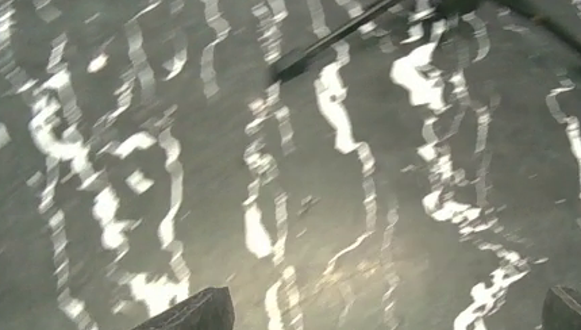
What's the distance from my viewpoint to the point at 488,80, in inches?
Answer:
That's 13.6 inches.
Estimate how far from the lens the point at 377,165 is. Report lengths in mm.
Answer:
Roughly 326 millimeters.
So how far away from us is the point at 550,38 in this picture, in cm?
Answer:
Around 35.9 centimeters.
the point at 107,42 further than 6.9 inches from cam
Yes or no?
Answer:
Yes.
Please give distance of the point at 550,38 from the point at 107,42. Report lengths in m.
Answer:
That's roughly 0.260 meters.
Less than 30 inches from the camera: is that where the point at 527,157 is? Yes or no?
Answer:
Yes.
